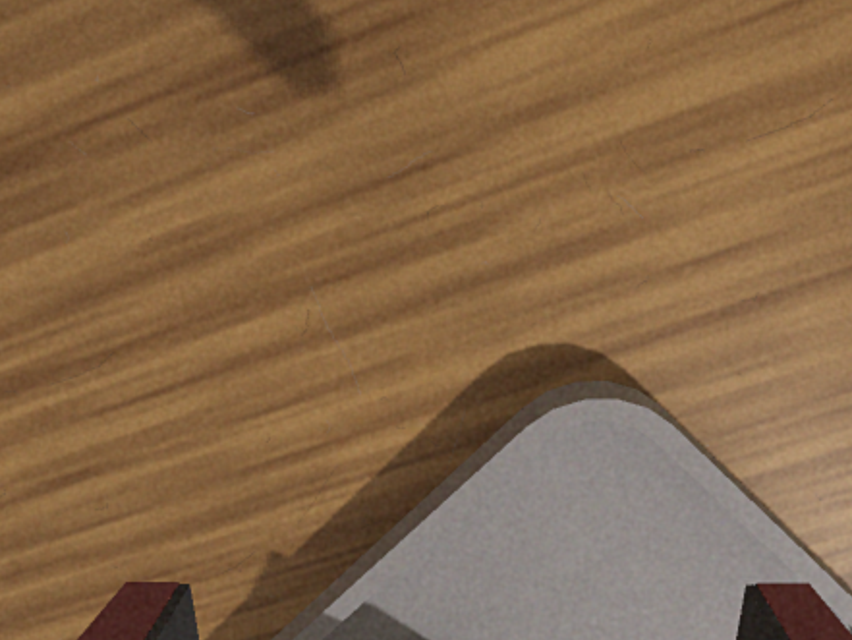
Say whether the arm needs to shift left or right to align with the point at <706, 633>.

right

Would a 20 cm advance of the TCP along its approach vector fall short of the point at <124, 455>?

no

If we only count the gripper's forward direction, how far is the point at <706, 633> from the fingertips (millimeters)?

72

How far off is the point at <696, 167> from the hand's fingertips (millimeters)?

104

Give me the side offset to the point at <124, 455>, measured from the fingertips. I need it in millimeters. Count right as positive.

-88

